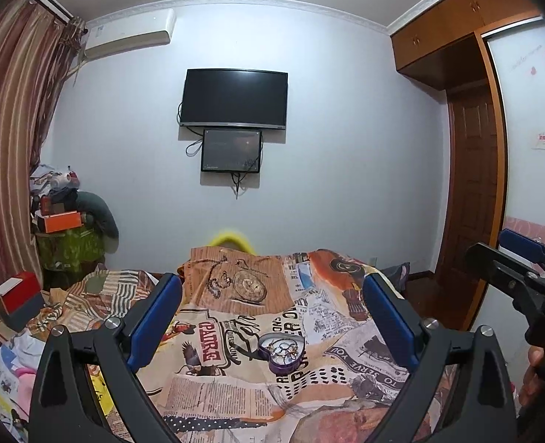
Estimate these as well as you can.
### What's the camera depth reading for the point at (327, 394)?
A. 0.28 m B. 0.13 m
A

### What is the depth value of the point at (209, 57)?
A. 2.12 m B. 1.32 m
B

### Determine the distance from the point at (209, 57) to the point at (117, 311).
A. 1.09 m B. 1.72 m
B

### what depth is the point at (316, 178) at
A. 3.54 m B. 7.69 m C. 1.63 m
C

